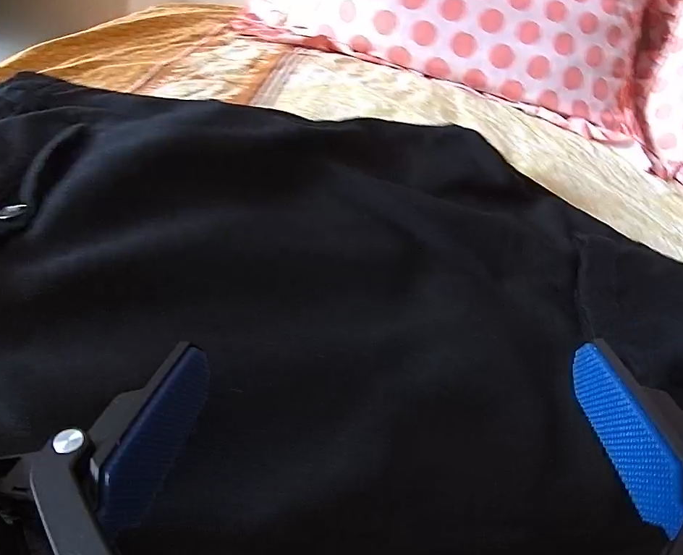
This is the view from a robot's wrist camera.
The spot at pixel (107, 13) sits 0.581 m from the camera.
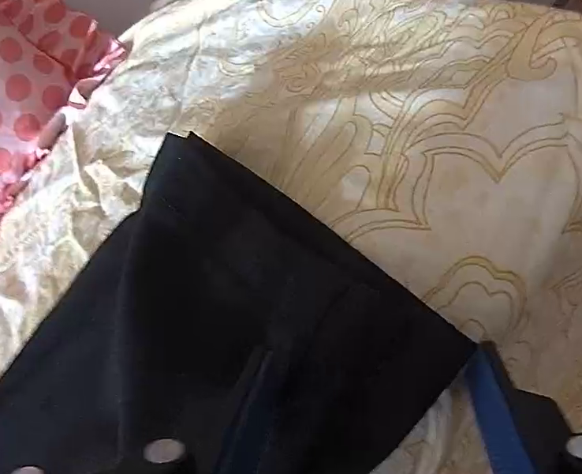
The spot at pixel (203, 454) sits 0.082 m from the camera.
